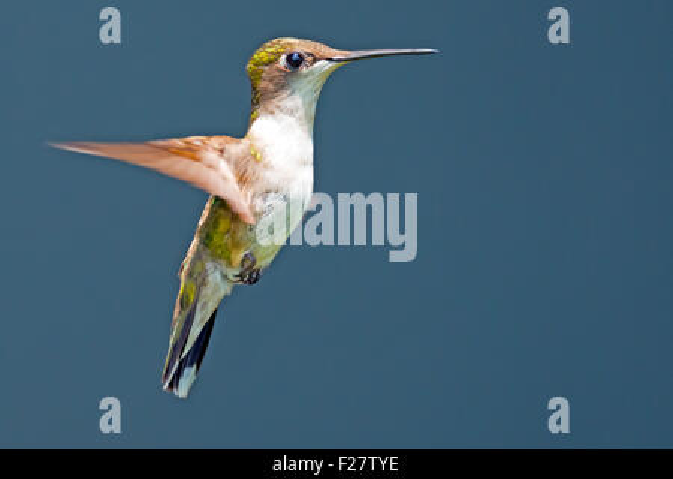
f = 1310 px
More than 7 cm wide: is that true of the hovering hummingbird located at (240,184)? Write 1 for yes and 0 for no.
Answer: 0
